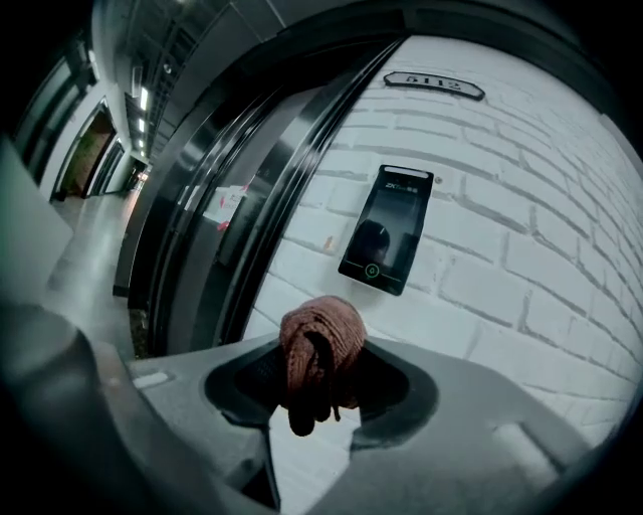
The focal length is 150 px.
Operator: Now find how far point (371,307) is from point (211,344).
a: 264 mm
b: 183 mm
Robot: a
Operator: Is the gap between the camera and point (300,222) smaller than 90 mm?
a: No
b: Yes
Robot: a
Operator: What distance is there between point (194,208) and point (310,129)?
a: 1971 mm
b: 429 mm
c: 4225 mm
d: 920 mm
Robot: d
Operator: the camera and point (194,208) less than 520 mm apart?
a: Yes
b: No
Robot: b
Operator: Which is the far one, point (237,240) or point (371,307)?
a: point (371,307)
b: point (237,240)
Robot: b
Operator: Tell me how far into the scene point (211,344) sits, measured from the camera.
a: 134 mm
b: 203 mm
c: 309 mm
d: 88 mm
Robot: b
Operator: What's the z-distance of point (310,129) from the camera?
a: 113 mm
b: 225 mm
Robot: b
